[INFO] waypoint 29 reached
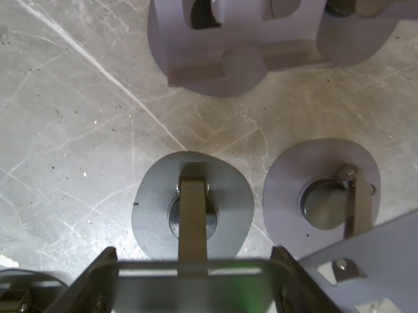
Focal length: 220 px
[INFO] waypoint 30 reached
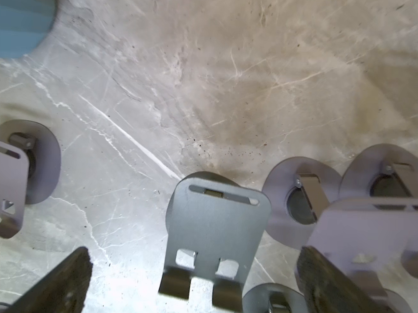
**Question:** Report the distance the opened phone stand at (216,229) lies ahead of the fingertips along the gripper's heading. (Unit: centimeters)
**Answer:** 3.6 cm

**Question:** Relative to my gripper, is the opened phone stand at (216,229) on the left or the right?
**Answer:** Right

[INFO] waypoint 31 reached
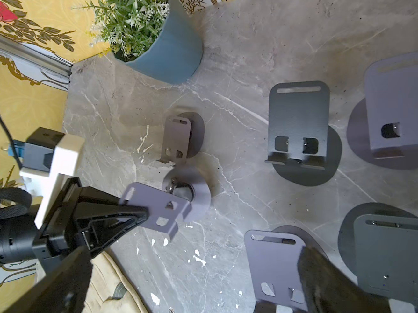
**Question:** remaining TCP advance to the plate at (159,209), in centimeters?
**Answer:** 12.8 cm

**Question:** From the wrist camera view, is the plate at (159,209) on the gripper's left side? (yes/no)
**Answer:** Yes

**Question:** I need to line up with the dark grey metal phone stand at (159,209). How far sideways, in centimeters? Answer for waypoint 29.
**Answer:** 2.3 cm left

